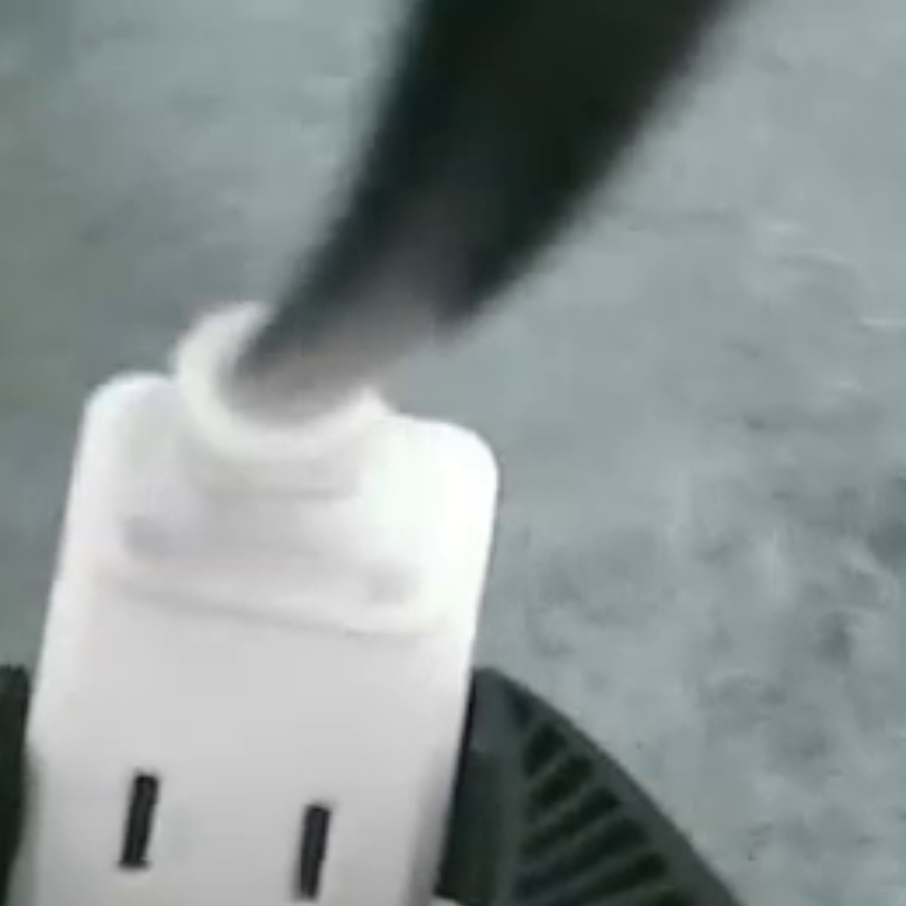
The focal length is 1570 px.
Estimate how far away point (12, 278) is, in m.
0.182
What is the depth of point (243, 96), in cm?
19.5
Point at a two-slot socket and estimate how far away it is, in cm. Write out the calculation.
Location: (243, 788)
Edge pixels: (30, 715), (450, 792)
Size in the image = sqrt((450 - 30)^2 + (792 - 715)^2) = 427 px
Real size ≈ 3.3 cm
Distance = focal length * real size / size in the image = 1570 * 3.3 / 427 = 12.1 cm
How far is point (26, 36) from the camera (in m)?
0.190
